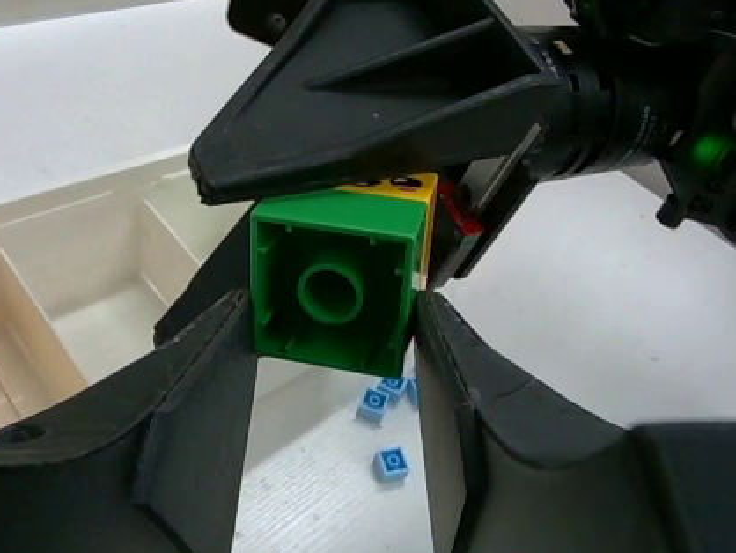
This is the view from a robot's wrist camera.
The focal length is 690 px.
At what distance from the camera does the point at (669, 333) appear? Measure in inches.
22.2
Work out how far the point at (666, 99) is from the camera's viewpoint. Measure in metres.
0.241
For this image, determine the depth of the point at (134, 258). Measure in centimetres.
44.6
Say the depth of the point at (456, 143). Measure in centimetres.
15.3
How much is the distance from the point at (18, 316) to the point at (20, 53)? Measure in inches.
13.3
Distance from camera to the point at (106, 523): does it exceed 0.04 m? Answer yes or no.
yes
